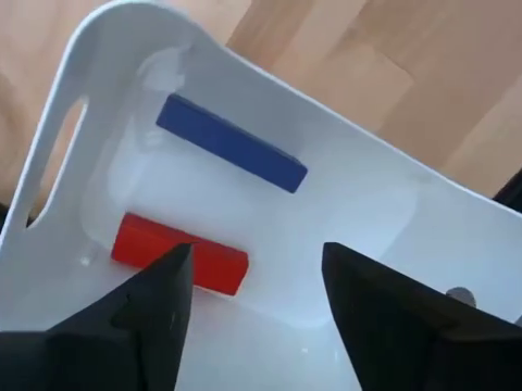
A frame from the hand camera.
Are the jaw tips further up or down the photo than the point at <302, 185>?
down

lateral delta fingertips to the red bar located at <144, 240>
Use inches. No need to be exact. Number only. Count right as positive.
-2

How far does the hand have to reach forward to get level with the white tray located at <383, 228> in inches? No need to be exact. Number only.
4

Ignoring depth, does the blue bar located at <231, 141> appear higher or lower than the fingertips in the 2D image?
higher

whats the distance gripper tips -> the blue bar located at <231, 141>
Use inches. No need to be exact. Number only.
4

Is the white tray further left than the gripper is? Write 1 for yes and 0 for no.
0

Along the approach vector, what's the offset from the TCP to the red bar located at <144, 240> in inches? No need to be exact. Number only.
3

